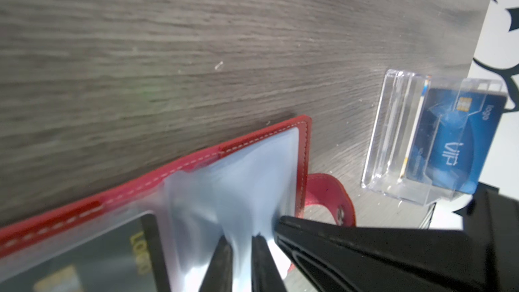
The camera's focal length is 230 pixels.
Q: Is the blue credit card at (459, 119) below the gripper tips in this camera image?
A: no
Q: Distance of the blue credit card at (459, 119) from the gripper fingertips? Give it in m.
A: 0.220 meters
